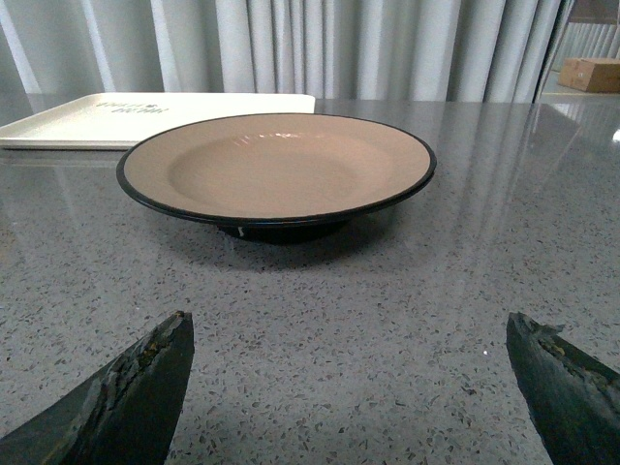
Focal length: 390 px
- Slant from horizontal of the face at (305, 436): 0 deg
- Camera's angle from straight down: 60 deg
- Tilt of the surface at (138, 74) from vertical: 2 deg
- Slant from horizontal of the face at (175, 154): 33 deg
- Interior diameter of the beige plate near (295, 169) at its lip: 0.202 metres
